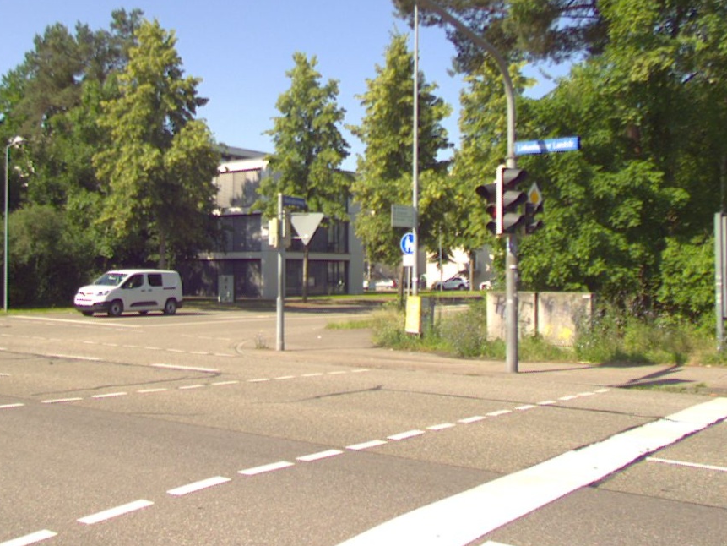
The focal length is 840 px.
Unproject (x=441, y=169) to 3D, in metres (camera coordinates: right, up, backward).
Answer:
(2.94, 3.94, -33.72)

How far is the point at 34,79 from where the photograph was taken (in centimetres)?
5111

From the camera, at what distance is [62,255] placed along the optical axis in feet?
124

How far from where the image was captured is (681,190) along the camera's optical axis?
19762 millimetres

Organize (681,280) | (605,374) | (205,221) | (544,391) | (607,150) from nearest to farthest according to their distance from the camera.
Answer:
(544,391)
(605,374)
(681,280)
(607,150)
(205,221)

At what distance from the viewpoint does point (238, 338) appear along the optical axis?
24.0 m

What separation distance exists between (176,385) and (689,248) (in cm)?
1324

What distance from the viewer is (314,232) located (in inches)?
761

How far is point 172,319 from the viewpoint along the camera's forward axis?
33.2 meters

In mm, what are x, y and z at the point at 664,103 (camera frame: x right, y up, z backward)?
(6694, 3757, -20266)

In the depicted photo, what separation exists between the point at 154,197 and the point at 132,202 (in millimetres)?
942

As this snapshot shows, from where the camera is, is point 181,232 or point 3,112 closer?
point 181,232

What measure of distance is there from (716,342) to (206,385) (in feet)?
35.7

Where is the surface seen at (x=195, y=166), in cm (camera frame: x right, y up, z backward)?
(-775, 477, -3812)

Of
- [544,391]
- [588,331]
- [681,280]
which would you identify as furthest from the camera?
[681,280]

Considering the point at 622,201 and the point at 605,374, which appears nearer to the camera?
the point at 605,374

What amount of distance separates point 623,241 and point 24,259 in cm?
2751

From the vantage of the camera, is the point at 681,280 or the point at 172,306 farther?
the point at 172,306

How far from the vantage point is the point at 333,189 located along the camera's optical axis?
153ft

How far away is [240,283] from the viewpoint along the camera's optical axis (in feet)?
196

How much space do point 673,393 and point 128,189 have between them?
2831cm

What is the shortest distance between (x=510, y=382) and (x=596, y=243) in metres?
6.67

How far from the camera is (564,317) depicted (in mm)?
18750
